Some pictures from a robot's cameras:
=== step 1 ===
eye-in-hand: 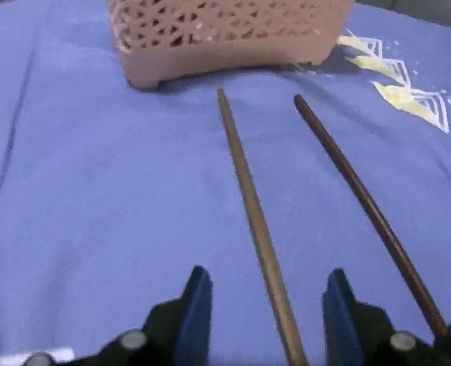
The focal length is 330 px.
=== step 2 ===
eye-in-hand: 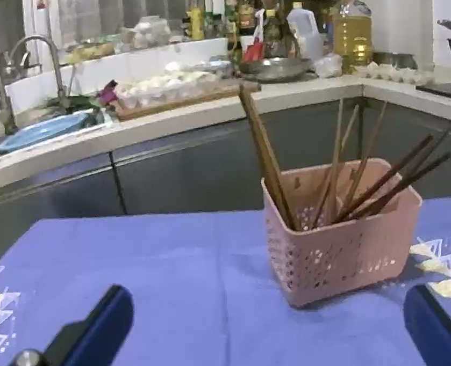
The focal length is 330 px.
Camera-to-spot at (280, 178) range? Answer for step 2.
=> Approx. 35.6 cm.
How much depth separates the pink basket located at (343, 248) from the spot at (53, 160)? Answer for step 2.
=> Approx. 33.1 cm.
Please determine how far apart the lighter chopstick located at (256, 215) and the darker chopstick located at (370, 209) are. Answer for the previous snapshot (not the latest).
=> Approx. 6.1 cm.
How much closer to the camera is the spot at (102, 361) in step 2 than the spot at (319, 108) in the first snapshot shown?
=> 11.5 cm.
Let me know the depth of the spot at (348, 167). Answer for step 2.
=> Approx. 37.8 cm.
